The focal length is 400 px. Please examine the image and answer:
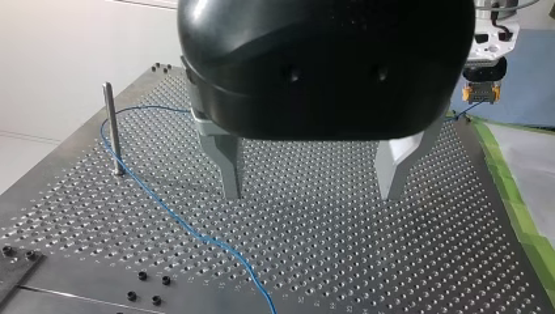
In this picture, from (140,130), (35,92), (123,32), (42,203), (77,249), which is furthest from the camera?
(35,92)

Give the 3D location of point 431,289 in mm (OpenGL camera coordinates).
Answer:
(198, -160, -530)

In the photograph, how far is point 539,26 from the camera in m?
1.295

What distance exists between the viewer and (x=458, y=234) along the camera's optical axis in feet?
2.064

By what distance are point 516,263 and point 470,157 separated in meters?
0.300

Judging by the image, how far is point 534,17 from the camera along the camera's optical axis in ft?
4.230

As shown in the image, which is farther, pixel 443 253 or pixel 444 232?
pixel 444 232

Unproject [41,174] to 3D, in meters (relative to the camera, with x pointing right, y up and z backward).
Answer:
(-0.379, -0.008, -0.628)

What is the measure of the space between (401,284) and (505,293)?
145 millimetres

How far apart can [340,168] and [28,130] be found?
5.434ft

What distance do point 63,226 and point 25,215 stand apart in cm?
6.1

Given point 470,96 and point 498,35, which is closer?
point 498,35

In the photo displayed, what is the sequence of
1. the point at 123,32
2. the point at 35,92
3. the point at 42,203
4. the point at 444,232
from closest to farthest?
the point at 42,203 → the point at 444,232 → the point at 123,32 → the point at 35,92

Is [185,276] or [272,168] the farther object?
[272,168]

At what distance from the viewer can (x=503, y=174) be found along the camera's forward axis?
0.795 metres

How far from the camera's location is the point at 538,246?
0.626 meters

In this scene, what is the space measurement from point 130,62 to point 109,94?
1.092m

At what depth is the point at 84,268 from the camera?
1.615 feet

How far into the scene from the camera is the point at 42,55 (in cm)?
158.8

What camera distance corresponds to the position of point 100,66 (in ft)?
5.205

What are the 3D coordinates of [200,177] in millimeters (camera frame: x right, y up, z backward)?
(-138, -13, -673)

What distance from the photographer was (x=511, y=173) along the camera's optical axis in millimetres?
806

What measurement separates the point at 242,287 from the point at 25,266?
26.2 cm
